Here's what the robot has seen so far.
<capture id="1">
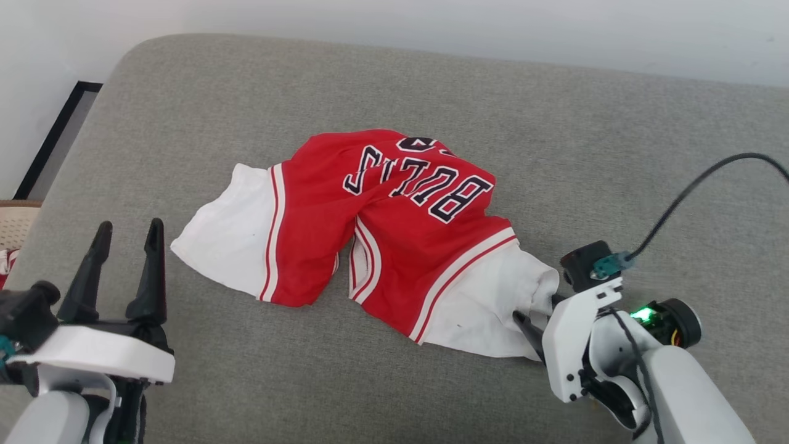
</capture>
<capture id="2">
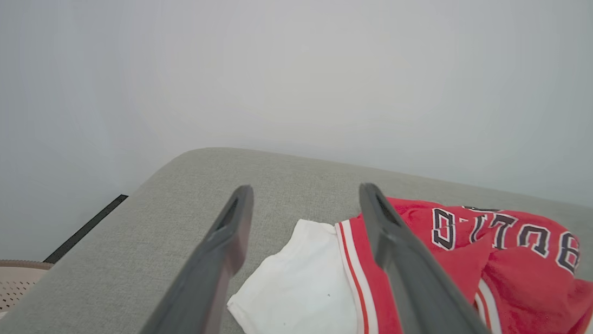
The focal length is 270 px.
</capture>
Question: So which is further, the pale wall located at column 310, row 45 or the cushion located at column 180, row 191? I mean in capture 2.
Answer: The pale wall sits farther back.

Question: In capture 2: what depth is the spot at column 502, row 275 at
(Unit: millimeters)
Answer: Depth: 220 millimetres.

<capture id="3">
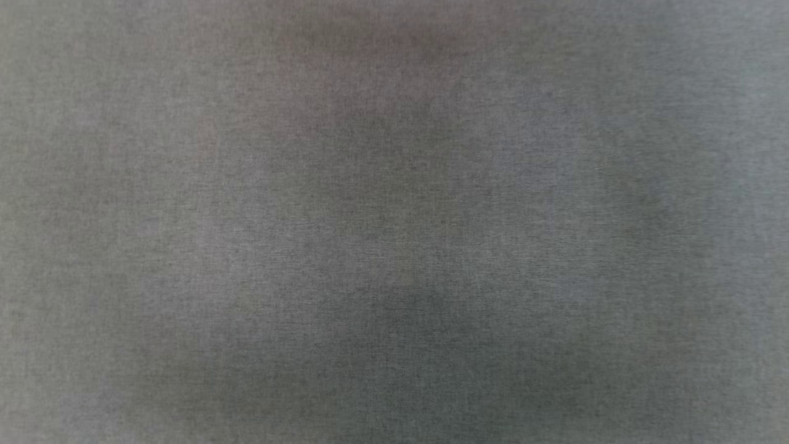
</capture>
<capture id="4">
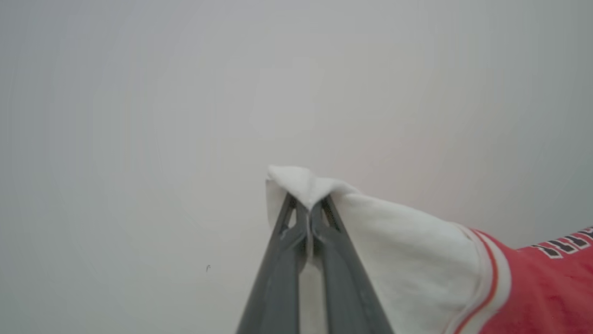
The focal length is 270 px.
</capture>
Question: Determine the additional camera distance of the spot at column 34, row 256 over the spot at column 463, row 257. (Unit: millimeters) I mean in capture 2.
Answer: 395 millimetres farther.

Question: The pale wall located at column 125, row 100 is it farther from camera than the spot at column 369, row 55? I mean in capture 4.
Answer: No

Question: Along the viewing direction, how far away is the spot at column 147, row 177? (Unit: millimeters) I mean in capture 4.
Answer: Approximately 316 millimetres.

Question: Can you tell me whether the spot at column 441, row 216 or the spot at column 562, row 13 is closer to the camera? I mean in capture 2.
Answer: Should be the spot at column 441, row 216.

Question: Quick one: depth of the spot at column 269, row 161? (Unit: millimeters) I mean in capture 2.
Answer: Roughly 463 millimetres.

